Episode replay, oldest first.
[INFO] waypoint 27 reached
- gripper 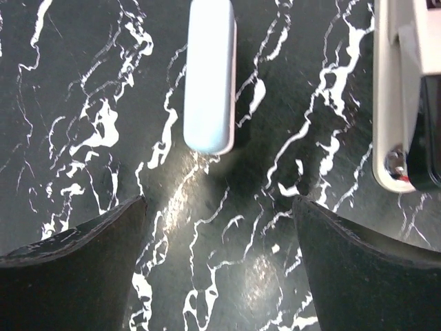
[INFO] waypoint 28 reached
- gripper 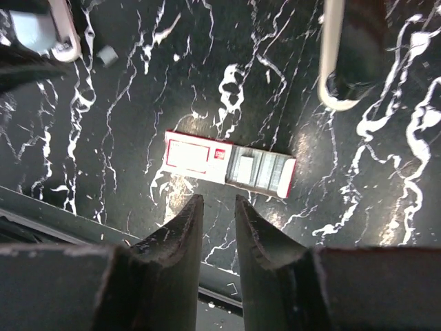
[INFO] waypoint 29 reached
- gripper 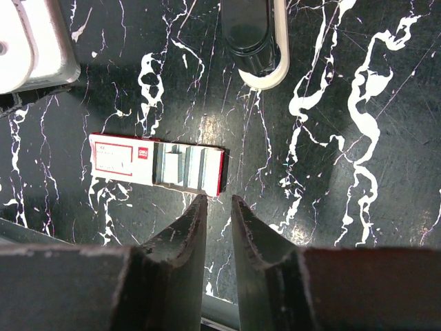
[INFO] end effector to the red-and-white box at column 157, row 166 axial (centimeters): 7.0
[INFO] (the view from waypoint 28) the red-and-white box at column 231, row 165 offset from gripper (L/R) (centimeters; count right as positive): 1.0
